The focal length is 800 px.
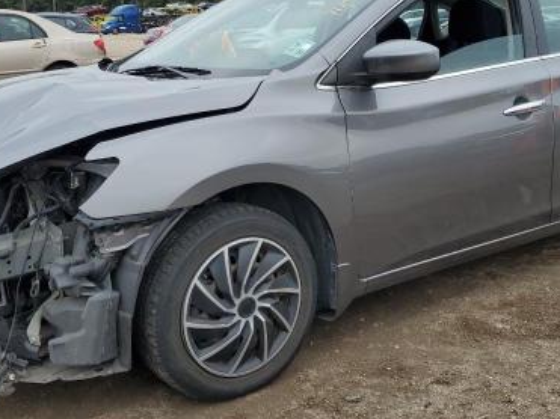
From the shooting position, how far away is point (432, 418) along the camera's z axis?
9.58 ft

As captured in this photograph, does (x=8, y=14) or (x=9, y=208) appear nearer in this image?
(x=9, y=208)

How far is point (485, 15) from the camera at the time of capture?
12.6 ft

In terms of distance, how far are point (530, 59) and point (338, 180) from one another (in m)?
1.35

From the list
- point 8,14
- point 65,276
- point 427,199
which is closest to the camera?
point 65,276

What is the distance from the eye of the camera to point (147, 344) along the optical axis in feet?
9.50

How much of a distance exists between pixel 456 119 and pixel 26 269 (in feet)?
6.22

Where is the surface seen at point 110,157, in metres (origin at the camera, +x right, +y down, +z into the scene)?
(-0.58, -0.18, 2.77)

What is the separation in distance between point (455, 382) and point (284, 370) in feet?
2.23

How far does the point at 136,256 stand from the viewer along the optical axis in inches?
110

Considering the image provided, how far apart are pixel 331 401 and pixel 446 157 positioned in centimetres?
116

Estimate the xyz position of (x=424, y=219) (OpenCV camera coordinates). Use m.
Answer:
(0.63, 0.04, 3.46)

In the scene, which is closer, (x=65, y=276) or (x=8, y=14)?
(x=65, y=276)

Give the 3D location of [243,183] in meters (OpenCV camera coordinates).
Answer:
(-0.13, -0.10, 2.95)

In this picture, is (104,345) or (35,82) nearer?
(104,345)

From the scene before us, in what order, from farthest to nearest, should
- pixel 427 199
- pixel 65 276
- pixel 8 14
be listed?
pixel 8 14 > pixel 427 199 > pixel 65 276

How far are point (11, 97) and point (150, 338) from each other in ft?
3.86

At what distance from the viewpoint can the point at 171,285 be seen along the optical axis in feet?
9.28

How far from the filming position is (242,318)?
3.02 m

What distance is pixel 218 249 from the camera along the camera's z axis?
2.92m

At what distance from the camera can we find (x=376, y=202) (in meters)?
3.30

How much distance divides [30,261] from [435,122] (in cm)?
175

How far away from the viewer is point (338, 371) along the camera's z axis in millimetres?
3313
